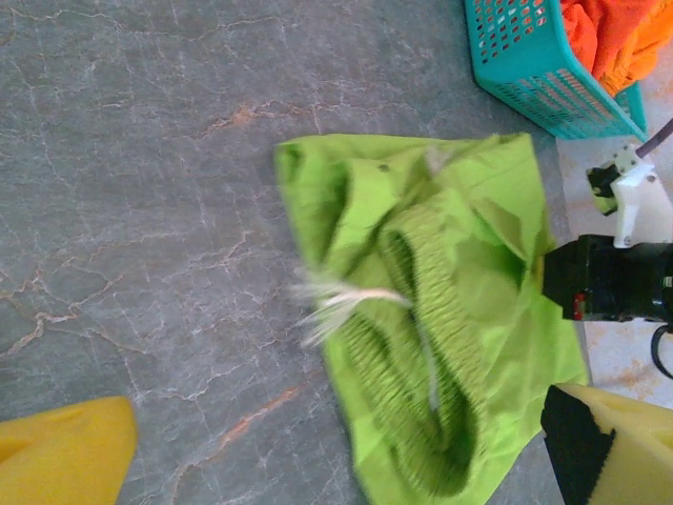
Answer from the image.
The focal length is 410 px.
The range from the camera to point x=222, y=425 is 8.4 inches.
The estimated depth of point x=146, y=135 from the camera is 8.2 inches.
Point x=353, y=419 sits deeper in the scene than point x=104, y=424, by 6.9 inches.
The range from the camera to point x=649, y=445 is 2.5 inches.
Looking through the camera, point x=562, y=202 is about 24.1 inches away.
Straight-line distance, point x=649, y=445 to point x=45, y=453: 3.8 inches.
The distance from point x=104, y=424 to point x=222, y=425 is 5.5 inches.
